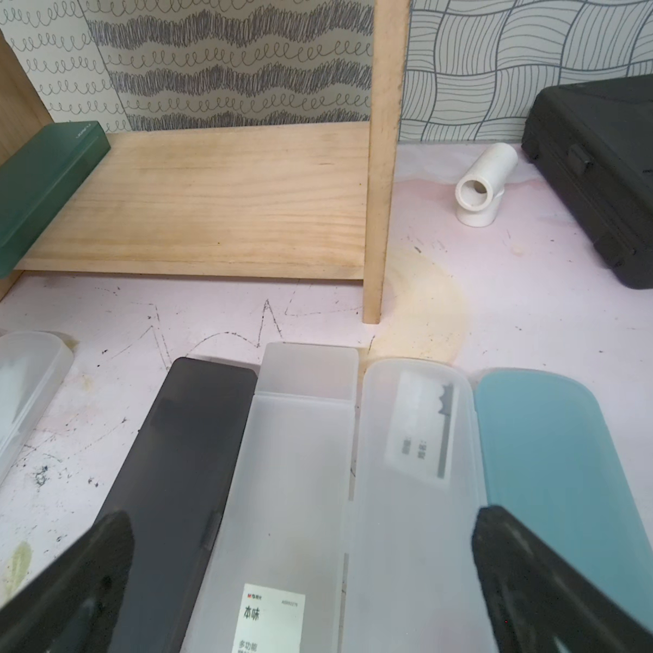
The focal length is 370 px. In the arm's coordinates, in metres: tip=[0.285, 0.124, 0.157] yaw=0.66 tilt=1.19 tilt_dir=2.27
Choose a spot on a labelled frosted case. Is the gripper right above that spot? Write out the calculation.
Labelled frosted case: at (414, 606)
Where the gripper would land: (324, 597)
Error right in the image ≈ 0.045 m
Error up in the image ≈ -0.004 m
Image right, in the arm's axes = (cos(yaw), sin(yaw)) = (cos(0.66), sin(0.66)) = (0.790, 0.613)
Image up, in the arm's axes = (-sin(yaw), cos(yaw)) = (-0.613, 0.790)
Move = error right * image right + error up * image up = 0.045 * (0.790, 0.613) + (-0.004) * (-0.613, 0.790) = (0.038, 0.024) m
New position = tip + move = (0.285, 0.124) + (0.038, 0.024) = (0.323, 0.148) m
Length of the move = sqrt(0.038^2 + 0.024^2) = 0.045 m
Lined up (within 0.02 m)? 0.045 >= 0.02, so no
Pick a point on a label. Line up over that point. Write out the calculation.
Label: at (269, 620)
Where the gripper would land: (324, 597)
Error right in the image ≈ -0.027 m
Error up in the image ≈ -0.009 m
Image right, in the arm's axes = (cos(yaw), sin(yaw)) = (cos(0.66), sin(0.66)) = (0.790, 0.613)
Image up, in the arm's axes = (-sin(yaw), cos(yaw)) = (-0.613, 0.790)
Move = error right * image right + error up * image up = -0.027 * (0.790, 0.613) + (-0.009) * (-0.613, 0.790) = (-0.016, -0.024) m
New position = tip + move = (0.285, 0.124) + (-0.016, -0.024) = (0.269, 0.100) m
Length of the move = sqrt((-0.016)^2 + (-0.024)^2) = 0.029 m
Lined up before moving (within 0.02 m)? 0.029 >= 0.02, so no
